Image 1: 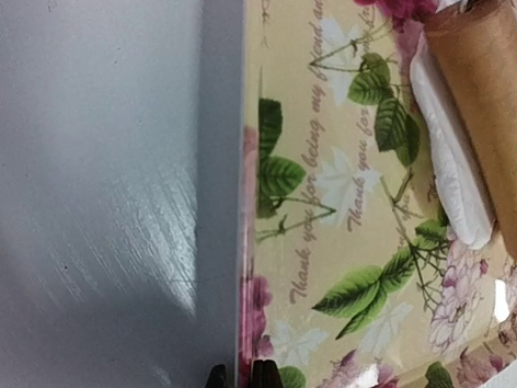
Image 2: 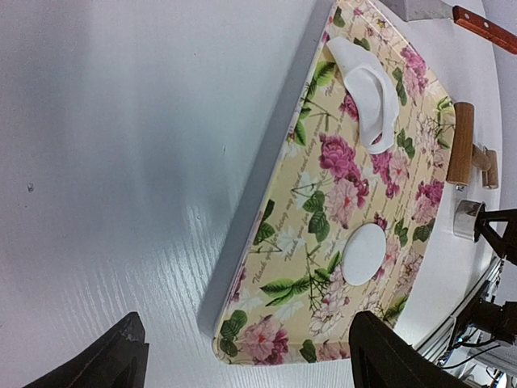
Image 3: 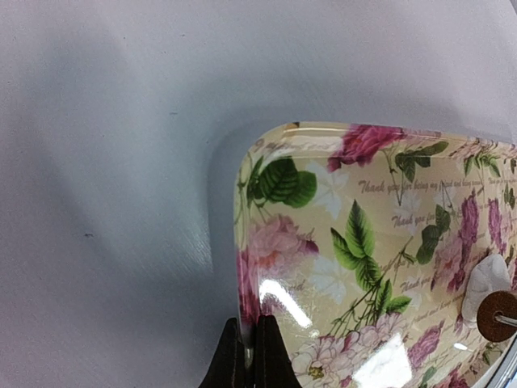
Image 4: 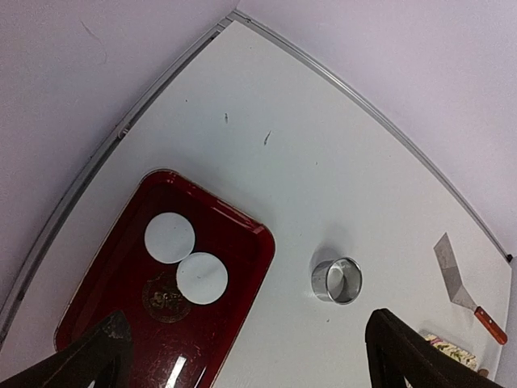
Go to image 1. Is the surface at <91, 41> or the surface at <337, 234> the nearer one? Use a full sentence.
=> Between the surface at <91, 41> and the surface at <337, 234>, the lens is nearest to the surface at <91, 41>.
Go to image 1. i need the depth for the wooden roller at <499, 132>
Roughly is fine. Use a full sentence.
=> The wooden roller at <499, 132> has a depth from the camera of 4 in.
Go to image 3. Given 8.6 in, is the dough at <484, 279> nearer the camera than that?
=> yes
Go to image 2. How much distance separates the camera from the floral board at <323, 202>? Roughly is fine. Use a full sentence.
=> By my estimate, the floral board at <323, 202> is 7 in from the camera.
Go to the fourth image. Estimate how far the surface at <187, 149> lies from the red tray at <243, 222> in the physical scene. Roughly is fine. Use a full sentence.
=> The vector from the red tray at <243, 222> to the surface at <187, 149> has a length of 4 in.
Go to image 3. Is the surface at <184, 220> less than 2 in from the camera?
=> no
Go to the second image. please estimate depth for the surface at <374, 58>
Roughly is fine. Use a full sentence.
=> The surface at <374, 58> appears at a camera distance of 7 in.
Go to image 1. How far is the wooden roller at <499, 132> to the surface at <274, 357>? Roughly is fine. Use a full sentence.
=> The distance from the wooden roller at <499, 132> to the surface at <274, 357> is 4 in.
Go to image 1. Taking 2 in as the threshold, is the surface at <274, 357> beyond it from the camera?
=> yes
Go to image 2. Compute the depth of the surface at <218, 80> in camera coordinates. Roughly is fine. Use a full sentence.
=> Seen from the camera, the surface at <218, 80> lies at a depth of 6 in.
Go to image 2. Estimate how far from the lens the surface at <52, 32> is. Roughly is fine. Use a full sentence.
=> The camera's distance to the surface at <52, 32> comes out to 4 in.
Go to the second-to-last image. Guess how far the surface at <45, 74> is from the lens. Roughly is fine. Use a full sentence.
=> The surface at <45, 74> sits 3 in from the camera.
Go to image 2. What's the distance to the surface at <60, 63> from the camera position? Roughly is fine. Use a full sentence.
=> The z-distance from the camera to the surface at <60, 63> is 4 in.
